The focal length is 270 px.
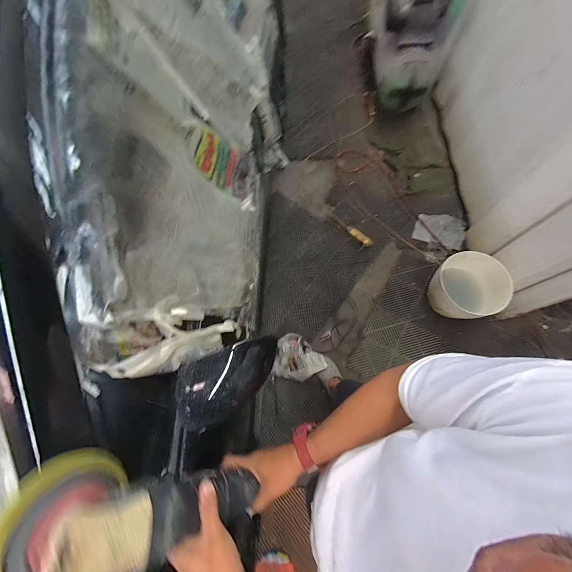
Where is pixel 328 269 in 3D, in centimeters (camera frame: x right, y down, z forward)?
(25.7, -10.1, 167.3)

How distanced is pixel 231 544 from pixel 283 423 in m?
1.064

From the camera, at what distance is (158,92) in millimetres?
571

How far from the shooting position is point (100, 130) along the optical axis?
16.76 inches

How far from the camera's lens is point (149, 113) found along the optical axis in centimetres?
51.1

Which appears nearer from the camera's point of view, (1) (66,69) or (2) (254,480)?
(1) (66,69)

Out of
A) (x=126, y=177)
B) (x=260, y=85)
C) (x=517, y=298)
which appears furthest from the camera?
(x=517, y=298)

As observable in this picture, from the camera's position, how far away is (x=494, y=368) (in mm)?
268

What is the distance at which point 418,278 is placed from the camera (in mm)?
1696

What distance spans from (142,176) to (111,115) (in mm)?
97

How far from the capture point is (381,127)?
201.3 cm

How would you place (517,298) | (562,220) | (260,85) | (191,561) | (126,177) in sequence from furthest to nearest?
(517,298) > (562,220) > (260,85) > (126,177) > (191,561)

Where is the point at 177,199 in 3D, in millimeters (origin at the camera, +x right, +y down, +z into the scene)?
(-226, -181, 574)

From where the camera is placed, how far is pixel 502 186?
1.479 meters

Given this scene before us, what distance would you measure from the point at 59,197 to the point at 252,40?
93.9 cm

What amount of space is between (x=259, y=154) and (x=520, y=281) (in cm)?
142.9

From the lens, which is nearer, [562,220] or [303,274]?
[562,220]

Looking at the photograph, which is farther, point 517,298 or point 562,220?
point 517,298

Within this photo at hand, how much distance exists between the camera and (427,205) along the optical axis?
1783 mm

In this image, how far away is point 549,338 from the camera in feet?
4.822

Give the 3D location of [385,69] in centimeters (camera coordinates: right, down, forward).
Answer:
(63.6, -138.4, 175.4)

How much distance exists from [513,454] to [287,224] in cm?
163.4

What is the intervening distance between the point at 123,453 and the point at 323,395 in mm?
1138
